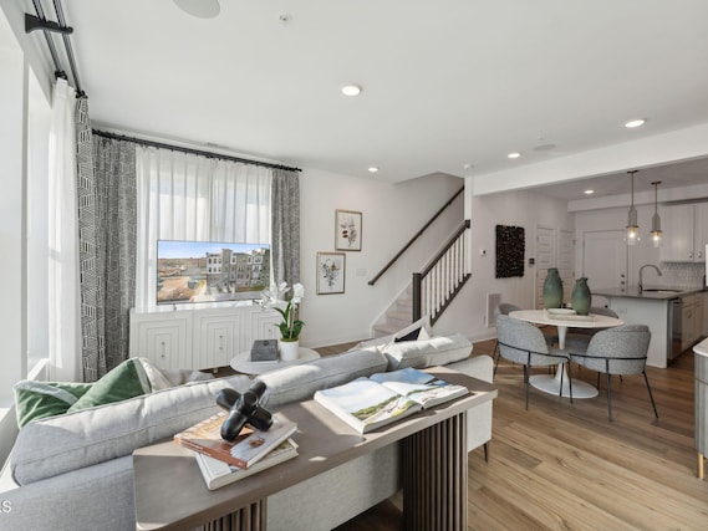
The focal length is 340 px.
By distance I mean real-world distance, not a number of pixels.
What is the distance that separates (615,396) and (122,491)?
3911mm

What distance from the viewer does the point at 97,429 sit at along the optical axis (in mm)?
1040

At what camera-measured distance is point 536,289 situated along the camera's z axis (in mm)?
6402

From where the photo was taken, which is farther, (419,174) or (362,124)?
(419,174)

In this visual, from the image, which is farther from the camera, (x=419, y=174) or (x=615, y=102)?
(x=419, y=174)

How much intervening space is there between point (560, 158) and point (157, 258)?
4909mm

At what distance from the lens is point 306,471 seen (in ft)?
2.97

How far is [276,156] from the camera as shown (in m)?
4.39

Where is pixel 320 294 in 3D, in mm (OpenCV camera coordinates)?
(-481, 420, 5077)

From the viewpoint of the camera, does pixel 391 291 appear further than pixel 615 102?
Yes

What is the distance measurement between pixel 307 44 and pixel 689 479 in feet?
11.4

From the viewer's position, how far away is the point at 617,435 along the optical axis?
8.13 ft

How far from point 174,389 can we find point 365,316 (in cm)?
440

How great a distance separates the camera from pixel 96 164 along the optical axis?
3.47 metres

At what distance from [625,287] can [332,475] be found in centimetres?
727

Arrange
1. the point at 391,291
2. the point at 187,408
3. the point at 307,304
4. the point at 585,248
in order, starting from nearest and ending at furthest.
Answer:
the point at 187,408, the point at 307,304, the point at 391,291, the point at 585,248

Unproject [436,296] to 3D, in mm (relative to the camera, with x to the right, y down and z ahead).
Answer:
(1255, 470, 5145)

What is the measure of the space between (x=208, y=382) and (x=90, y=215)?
2341mm

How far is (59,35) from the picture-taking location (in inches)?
84.3

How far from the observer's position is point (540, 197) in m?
6.51

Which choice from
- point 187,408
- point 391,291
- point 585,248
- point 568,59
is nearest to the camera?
point 187,408

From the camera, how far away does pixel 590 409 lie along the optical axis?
2.92 metres

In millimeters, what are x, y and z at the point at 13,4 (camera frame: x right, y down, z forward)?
(-1622, -1248, 1712)
